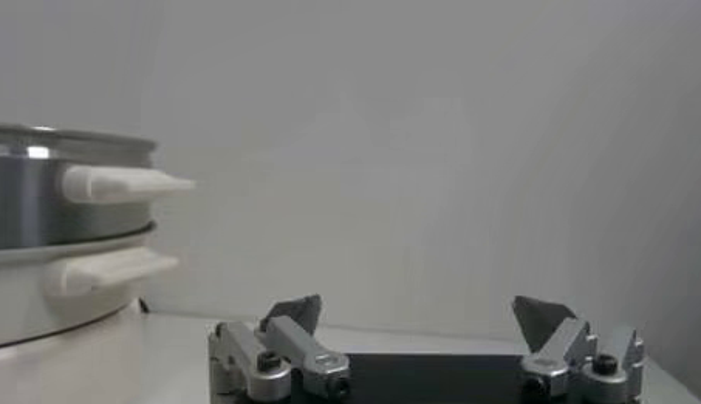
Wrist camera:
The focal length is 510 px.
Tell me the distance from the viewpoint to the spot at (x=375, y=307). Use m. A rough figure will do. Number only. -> 0.67
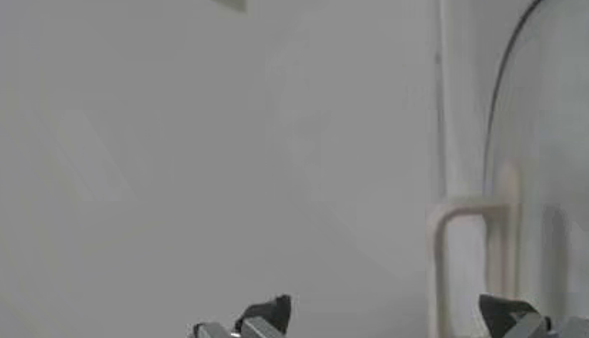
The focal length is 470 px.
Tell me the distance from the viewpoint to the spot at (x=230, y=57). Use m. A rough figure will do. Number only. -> 0.62
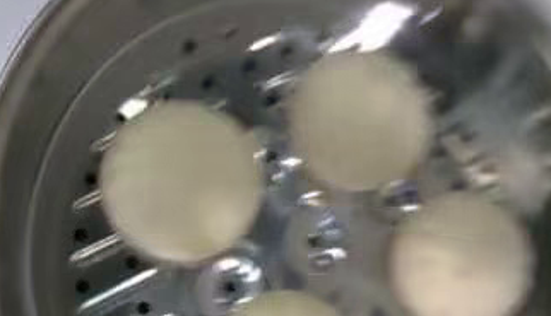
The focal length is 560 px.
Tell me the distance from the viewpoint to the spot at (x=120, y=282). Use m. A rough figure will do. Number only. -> 0.27
